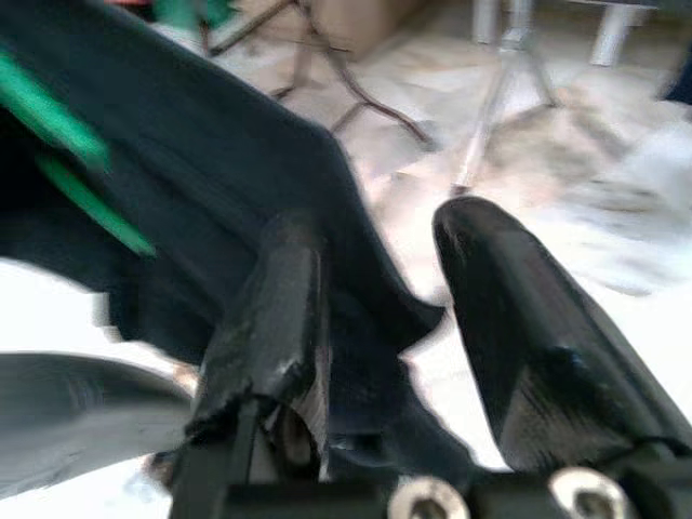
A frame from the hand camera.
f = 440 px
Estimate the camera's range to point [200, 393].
75 mm
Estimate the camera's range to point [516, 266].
66 mm
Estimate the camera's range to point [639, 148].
1057 mm
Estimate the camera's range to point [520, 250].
69 mm
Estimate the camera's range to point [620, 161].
1042 mm
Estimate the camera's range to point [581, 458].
69 mm
